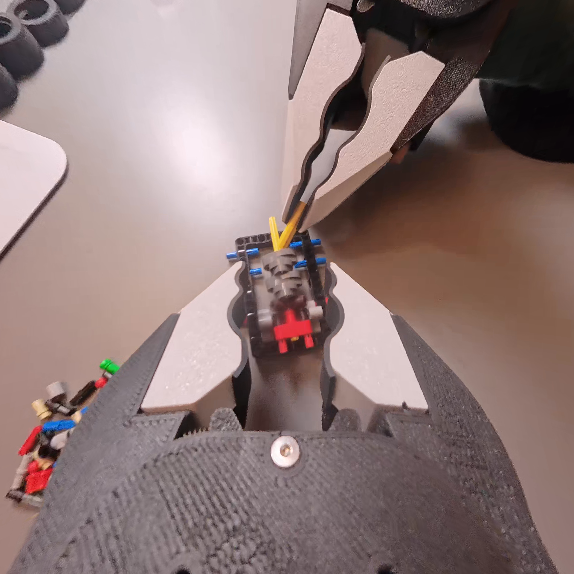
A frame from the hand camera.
need distance point (418, 239) to point (434, 381)
Answer in m.

about 0.159 meters

I need the actual distance from point (199, 246) to point (60, 88), not the on-screen one. Answer in m.

about 0.202 meters

Is point (366, 65) nearer the camera than point (421, 189), or is it the reverse?

point (366, 65)

Which is closer to the camera if you compare point (418, 239) and point (434, 381)?

point (434, 381)

Next: point (199, 246) or point (394, 98), which is closer to the camera?

point (394, 98)

What's the distance to point (60, 88) from the camera position? Answer in m.

about 0.215 meters

